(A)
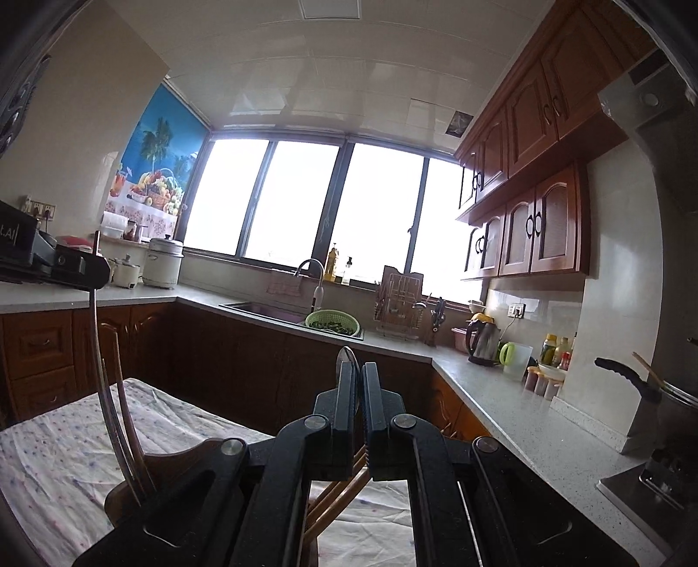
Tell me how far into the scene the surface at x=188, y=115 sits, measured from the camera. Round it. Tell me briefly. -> Depth: 1.5 metres.
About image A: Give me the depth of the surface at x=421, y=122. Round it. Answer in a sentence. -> That's 1.6 metres.
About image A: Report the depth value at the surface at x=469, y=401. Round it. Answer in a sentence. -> It's 0.7 metres away.
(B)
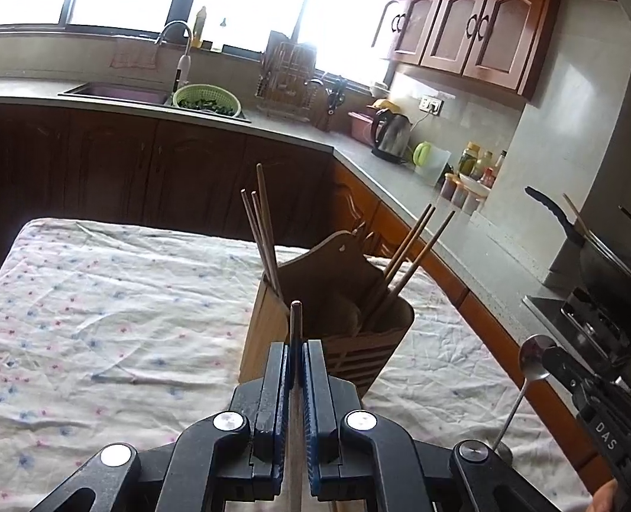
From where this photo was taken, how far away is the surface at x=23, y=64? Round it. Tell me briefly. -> Roughly 1.3 metres.
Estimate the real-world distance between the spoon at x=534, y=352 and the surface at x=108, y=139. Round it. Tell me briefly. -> Around 1.4 metres.
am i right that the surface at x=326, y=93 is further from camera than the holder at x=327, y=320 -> Yes.
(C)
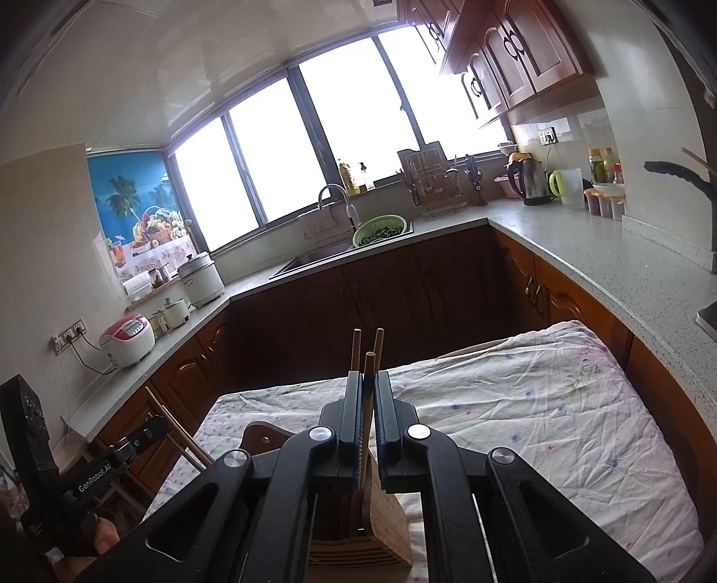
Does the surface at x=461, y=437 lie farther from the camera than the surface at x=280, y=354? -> No.
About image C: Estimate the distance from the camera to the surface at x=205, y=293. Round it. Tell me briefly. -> About 1.5 metres from the camera.
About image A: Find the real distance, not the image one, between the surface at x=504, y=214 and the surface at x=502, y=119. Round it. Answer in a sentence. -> I get 0.6 metres.
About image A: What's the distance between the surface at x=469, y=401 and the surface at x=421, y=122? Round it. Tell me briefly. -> Best guess: 1.8 metres.
